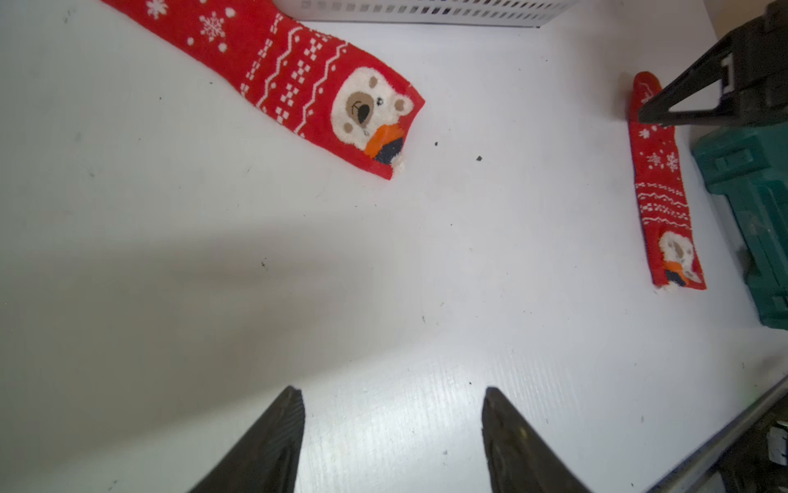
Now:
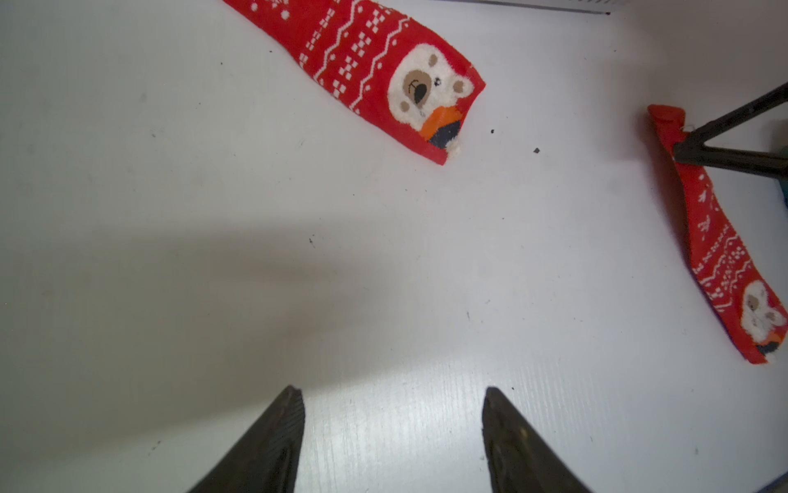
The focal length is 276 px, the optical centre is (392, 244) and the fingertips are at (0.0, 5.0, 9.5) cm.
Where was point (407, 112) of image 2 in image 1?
[351, 132]
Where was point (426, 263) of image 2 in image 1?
[380, 273]
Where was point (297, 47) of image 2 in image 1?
[238, 77]
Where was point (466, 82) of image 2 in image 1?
[406, 101]
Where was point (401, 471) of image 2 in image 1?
[367, 475]
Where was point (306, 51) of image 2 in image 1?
[247, 81]
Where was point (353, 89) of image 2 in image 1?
[296, 115]
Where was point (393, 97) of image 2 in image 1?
[336, 120]
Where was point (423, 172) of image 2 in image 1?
[371, 187]
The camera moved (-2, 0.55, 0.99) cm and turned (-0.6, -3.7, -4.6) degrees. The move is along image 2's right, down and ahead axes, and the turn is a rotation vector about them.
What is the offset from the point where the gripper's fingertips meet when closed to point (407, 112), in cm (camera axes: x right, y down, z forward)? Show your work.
Match in image 1: (351, 132)
Lens distortion: small
Corrected for the turn = (351, 132) rotated by (0.6, 3.7, 4.6) degrees = (378, 127)
Disparity in x = 378 − 407 = -29 px
Pixels from centre = 378 − 392 = -14 px
Depth = (focal length × move right − pixels from centre × move ahead) / disparity = (276 × (-2) − (-14) × 0.99) / (-29) = (-552 − (-13.86)) / (-29) = -538.14 / (-29) = 18.6 cm
Right of the camera ≈ 1.1 cm
Down from the camera ≈ -8.3 cm
Offset = (right, down, depth) − fingertips = (1.1, -8.3, 18.6) − (0.0, 5.0, 9.5) = (1.1, -13.3, 9.1) cm
Would closing now pinch that exact spot? no
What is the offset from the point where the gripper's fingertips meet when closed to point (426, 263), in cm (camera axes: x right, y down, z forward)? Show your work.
Match in image 1: (380, 273)
Lens distortion: small
Corrected for the turn = (380, 273) rotated by (0.6, 3.7, 4.6) degrees = (396, 270)
Disparity in x = 396 − 426 = -30 px
Pixels from centre = 396 − 392 = 4 px
Depth = (focal length × move right − pixels from centre × move ahead) / disparity = (276 × (-2) − 4 × 0.99) / (-30) = (-552 − 3.96) / (-30) = -555.96 / (-30) = 18.5 cm
Right of the camera = (x − centre x) × depth / focal length = (426 − 392) × 18.5 / 276 = 2.3 cm
Down from the camera = (y − centre y) × depth / focal length = (263 − 244) × 18.5 / 276 = 1.3 cm
Offset = (right, down, depth) − fingertips = (2.3, 1.3, 18.5) − (0.0, 5.0, 9.5) = (2.3, -3.7, 9.0) cm
Would closing now pinch that exact spot? no
